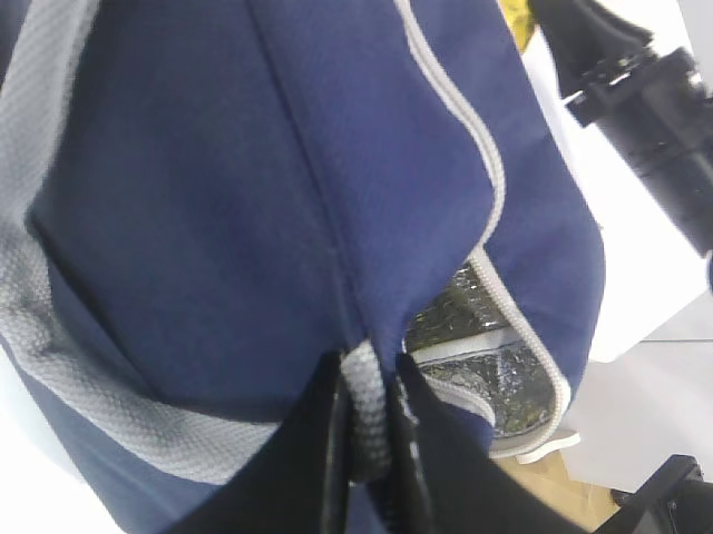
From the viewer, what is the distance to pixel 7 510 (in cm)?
22.2

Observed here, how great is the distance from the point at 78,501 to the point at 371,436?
0.196 meters

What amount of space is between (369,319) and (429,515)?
43 mm

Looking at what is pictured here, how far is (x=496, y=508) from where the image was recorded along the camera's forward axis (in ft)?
0.214

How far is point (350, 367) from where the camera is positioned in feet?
0.347

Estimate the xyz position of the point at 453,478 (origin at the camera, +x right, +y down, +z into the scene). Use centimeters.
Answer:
(1.3, 3.0, 7.2)

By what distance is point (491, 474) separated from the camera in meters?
0.074

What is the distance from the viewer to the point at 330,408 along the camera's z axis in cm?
9.0

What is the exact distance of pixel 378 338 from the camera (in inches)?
4.07

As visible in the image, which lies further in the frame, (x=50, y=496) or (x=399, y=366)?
(x=50, y=496)

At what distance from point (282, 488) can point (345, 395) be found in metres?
0.028

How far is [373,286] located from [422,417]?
26 millimetres

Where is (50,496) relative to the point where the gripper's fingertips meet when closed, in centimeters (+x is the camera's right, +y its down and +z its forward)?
(-13.0, 6.9, 11.1)

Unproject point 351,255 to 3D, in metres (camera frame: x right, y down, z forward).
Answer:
(-0.001, 0.001, 0.102)

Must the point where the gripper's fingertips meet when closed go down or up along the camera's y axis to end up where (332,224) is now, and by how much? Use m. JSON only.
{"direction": "up", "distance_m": 0.040}

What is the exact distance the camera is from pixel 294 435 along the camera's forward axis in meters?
0.084

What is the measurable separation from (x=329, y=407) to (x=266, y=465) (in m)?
0.017

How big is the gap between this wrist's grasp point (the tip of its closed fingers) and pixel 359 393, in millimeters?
24

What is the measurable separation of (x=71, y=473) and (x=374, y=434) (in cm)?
19.8

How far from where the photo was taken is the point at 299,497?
0.222ft

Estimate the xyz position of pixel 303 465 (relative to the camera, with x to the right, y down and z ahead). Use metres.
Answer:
(-0.007, 0.030, 0.075)

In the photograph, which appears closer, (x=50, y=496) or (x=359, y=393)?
(x=359, y=393)

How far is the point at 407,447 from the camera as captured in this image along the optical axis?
8.2cm
